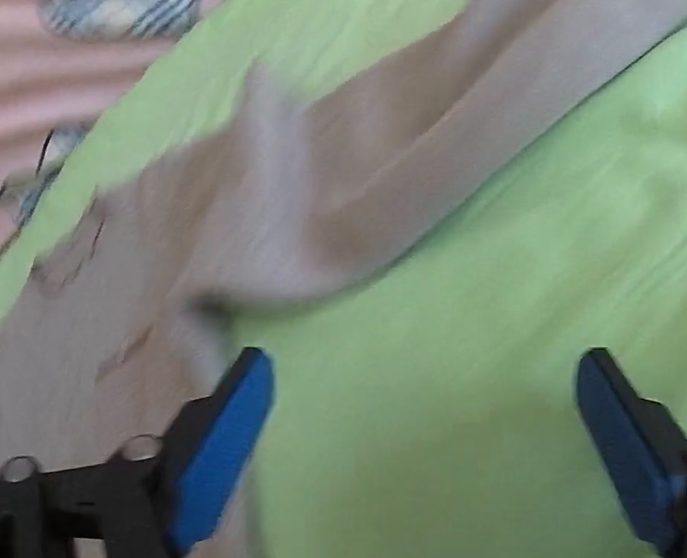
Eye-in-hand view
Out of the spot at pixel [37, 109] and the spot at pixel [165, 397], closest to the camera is the spot at pixel [165, 397].
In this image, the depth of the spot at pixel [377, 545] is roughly 0.153 m.
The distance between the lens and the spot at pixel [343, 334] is 0.203 m.
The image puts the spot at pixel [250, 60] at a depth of 0.357 m.
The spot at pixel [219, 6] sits 0.414 m from the camera.
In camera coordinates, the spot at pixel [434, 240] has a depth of 0.191 m.
